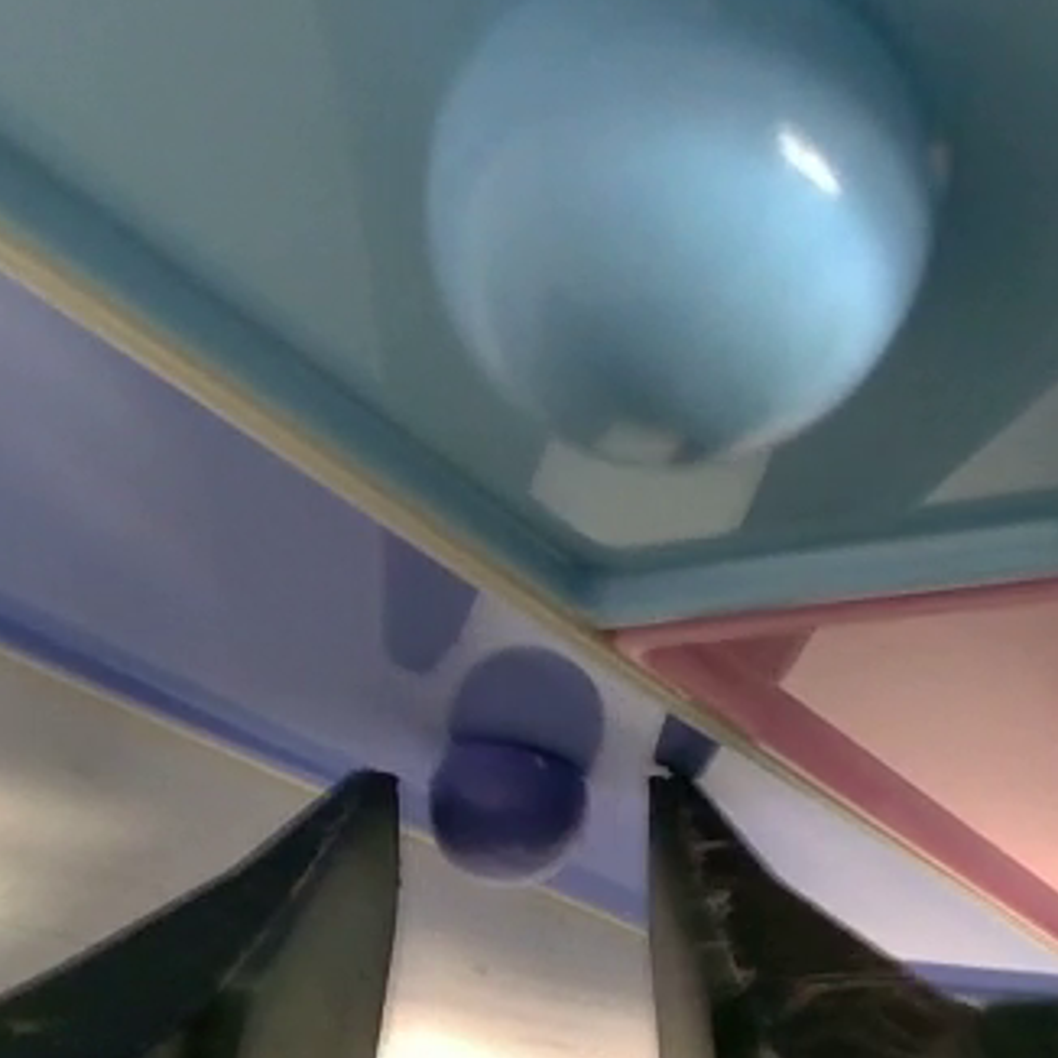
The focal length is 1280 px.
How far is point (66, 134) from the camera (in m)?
0.074
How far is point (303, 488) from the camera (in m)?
0.103
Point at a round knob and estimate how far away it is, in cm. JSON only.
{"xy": [679, 196], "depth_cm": 5.7}
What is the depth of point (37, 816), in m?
0.147
